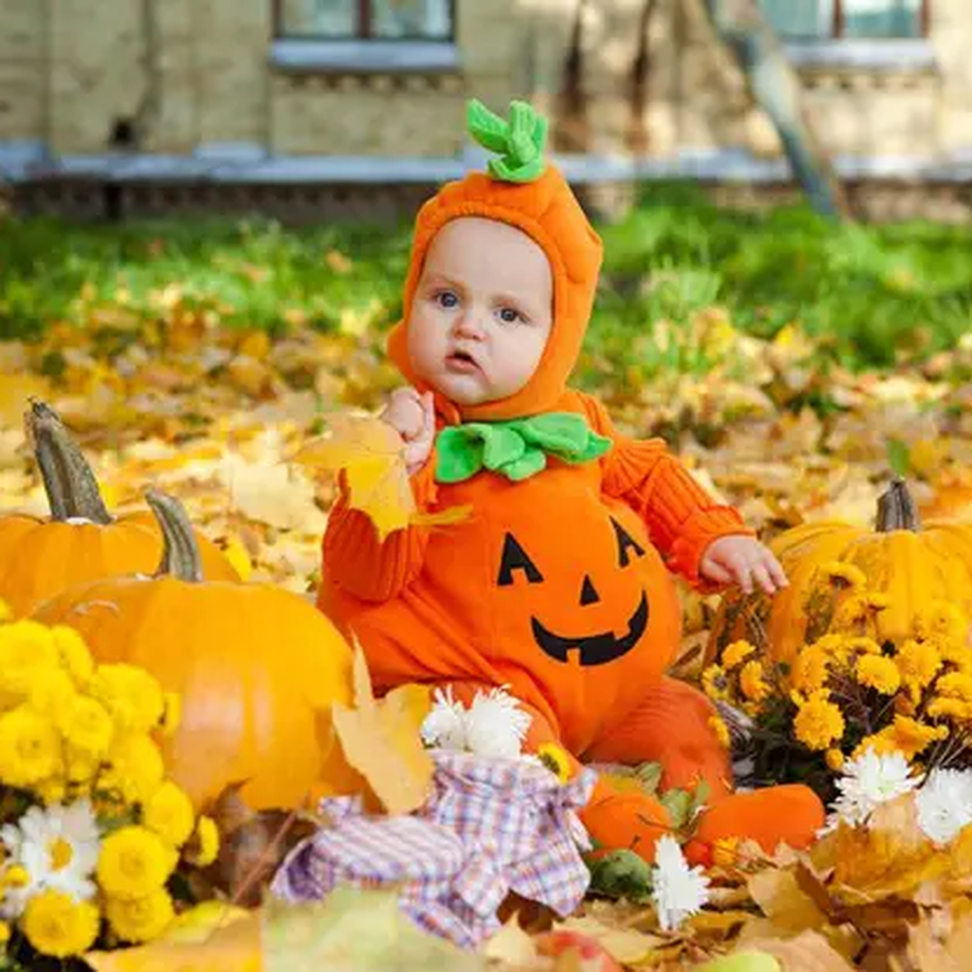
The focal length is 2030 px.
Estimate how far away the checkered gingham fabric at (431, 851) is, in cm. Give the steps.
Endpoints: (285, 856), (590, 883)
Real size ≈ 31.5 cm
Apparent size = sqrt((590 - 285)^2 + (883 - 856)^2) = 306 px
Distance from the camera = focal length * real size / apparent size = 2030 * 31.5 / 306 = 209.0 cm
